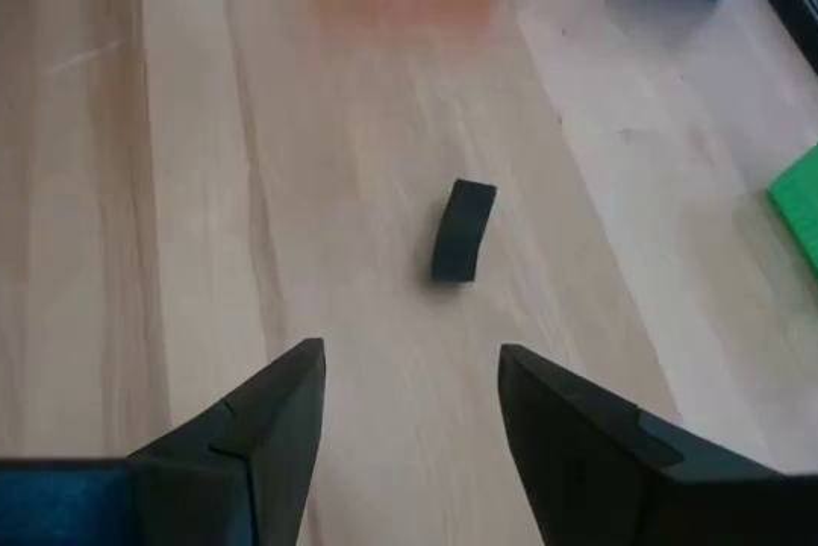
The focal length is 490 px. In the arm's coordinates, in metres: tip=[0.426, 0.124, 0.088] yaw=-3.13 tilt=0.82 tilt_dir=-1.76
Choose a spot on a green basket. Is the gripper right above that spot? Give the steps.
Green basket: at (811, 194)
Spot straight below the gripper: (345, 424)
Gap right in the picture ≈ 0.294 m
Gap up in the picture ≈ 0.150 m
Picture right, in the arm's axes = (cos(yaw), sin(yaw)) = (cos(-3.13), sin(-3.13)) = (-1.000, -0.012)
Picture up, in the arm's axes = (-sin(yaw), cos(yaw)) = (0.012, -1.000)
Move = gap right · picture right + gap up · picture up = 0.294 · (-1.000, -0.012) + 0.150 · (0.012, -1.000) = (-0.292, -0.154) m
New position = tip + move = (0.426, 0.124) + (-0.292, -0.154) = (0.134, -0.030) m
Distance to move = √((-0.292)² + (-0.154)²) = 0.330 m
Lined up (within 0.02 m)? 0.330 ≥ 0.02, so no
